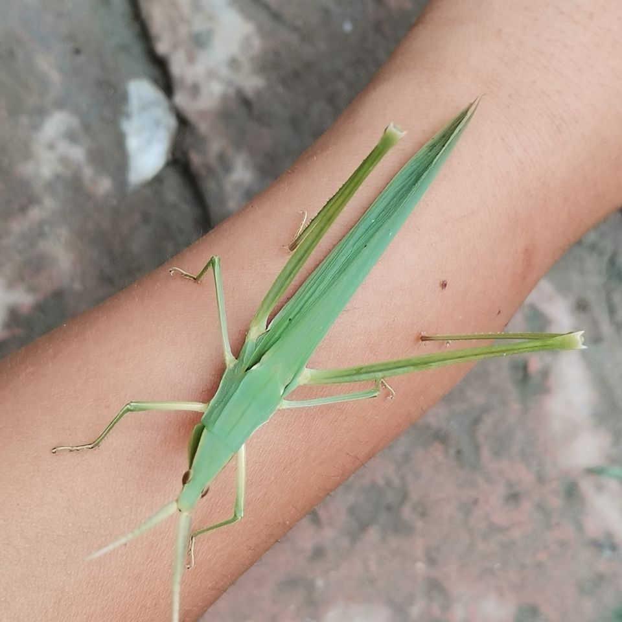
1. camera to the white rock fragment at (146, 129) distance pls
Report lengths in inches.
9.5 in
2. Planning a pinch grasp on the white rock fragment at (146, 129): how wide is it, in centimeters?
1.4 cm
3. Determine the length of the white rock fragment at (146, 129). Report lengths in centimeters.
2.6 cm
